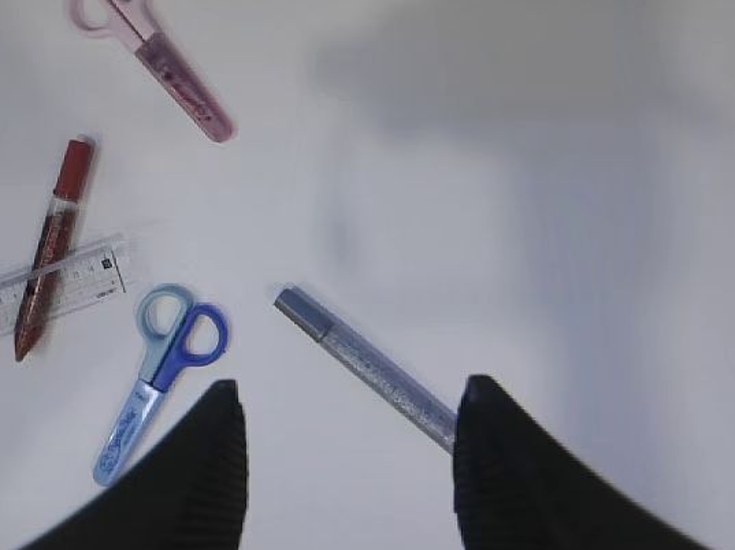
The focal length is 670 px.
For the blue scissors @ (169, 356) and the pink scissors @ (129, 22), the object closer to the fingertips of the gripper is the blue scissors.
To reach the silver pen @ (360, 357), the blue scissors @ (169, 356) would have to move horizontally in the image, toward the right.
In image terms, the vertical direction the pink scissors @ (129, 22) must move to reach the silver pen @ (360, 357) is down.
